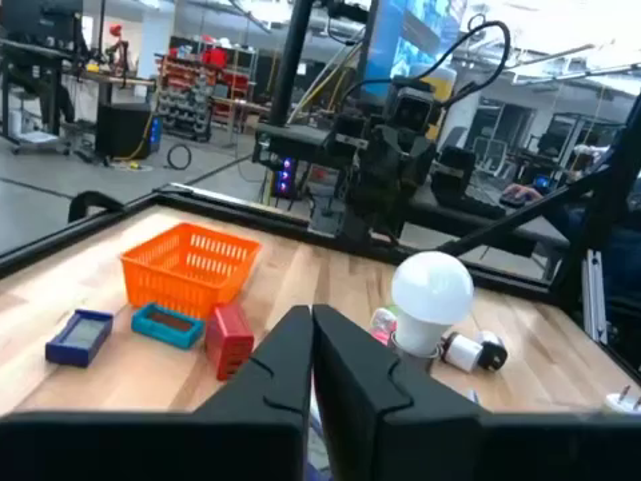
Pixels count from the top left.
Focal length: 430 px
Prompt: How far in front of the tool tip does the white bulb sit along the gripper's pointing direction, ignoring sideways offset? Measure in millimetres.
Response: 183 millimetres

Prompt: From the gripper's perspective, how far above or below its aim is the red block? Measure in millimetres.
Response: down: 142 millimetres

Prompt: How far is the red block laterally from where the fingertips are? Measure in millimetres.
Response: left: 47 millimetres

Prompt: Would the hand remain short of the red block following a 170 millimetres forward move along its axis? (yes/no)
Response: yes

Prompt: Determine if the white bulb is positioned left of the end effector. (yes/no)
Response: no

